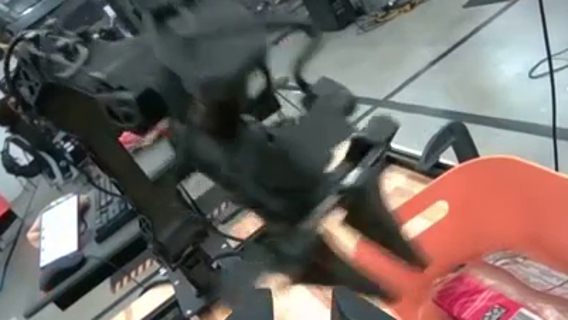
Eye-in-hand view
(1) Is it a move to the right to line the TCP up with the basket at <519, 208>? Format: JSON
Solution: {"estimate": true}
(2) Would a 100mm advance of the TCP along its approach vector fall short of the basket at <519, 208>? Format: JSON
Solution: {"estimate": true}
